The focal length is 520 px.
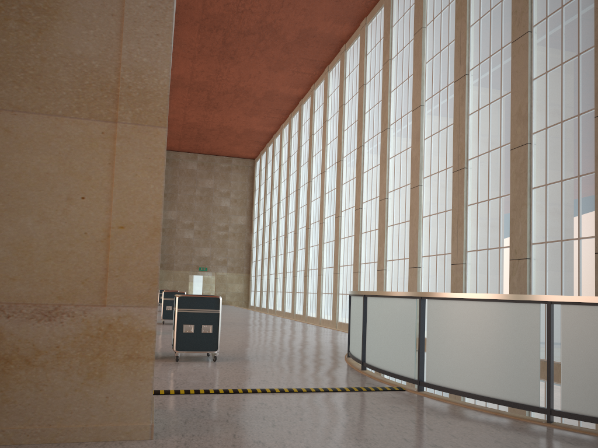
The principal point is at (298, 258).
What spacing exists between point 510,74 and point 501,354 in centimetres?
1239

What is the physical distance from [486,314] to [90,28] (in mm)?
6624

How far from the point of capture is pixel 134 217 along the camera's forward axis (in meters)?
5.81

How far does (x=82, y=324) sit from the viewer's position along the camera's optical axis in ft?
18.4

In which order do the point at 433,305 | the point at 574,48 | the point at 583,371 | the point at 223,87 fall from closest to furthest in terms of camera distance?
the point at 583,371
the point at 433,305
the point at 574,48
the point at 223,87

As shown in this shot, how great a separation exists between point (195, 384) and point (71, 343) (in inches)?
152

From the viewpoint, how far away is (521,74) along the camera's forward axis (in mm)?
16055

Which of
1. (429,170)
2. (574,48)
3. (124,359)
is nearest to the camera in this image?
(124,359)

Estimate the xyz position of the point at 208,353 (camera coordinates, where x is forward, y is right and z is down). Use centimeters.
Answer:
(1291, -227, 239)

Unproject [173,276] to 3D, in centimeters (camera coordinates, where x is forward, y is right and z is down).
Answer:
(5832, -1420, 214)

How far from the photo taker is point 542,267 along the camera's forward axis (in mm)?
14969

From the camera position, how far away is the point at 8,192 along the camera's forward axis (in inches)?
217

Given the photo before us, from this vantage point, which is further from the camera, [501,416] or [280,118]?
[280,118]

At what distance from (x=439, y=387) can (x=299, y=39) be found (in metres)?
28.3

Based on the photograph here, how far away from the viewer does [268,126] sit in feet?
161

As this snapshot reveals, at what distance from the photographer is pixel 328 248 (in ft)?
111

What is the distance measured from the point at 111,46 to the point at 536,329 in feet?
21.7

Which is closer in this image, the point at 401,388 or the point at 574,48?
the point at 401,388

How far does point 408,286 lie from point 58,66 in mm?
18660

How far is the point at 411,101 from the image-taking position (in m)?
23.5

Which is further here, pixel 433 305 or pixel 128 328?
pixel 433 305

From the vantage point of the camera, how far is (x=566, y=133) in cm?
1434

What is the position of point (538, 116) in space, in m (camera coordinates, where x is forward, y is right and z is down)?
(15.47, 7.16, -4.22)
